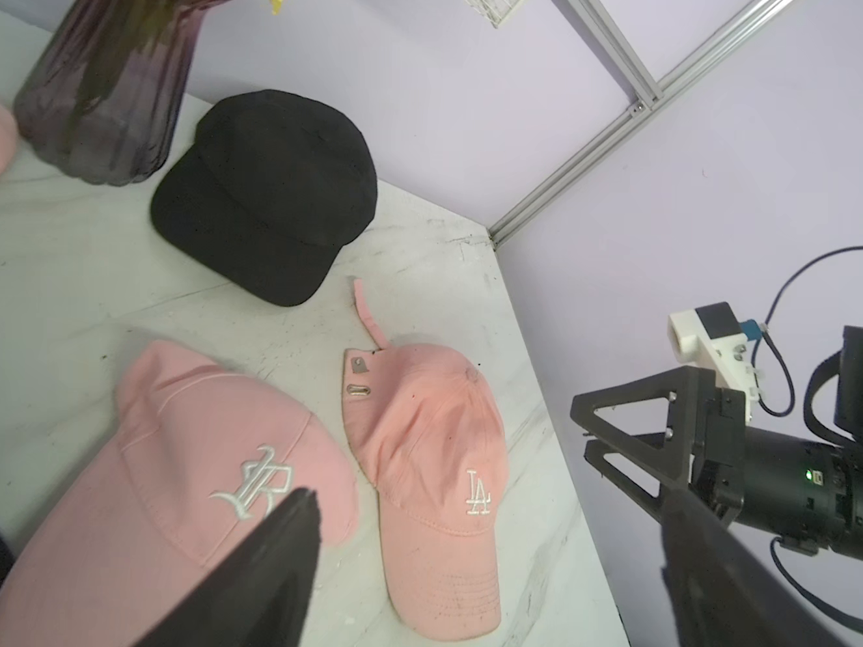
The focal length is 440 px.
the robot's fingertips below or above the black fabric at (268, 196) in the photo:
below
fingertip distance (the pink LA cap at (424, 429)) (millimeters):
358
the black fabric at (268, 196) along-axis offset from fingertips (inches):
15
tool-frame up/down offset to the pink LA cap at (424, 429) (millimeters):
down 242
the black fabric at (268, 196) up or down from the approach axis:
down
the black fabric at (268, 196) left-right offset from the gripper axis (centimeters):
left 24
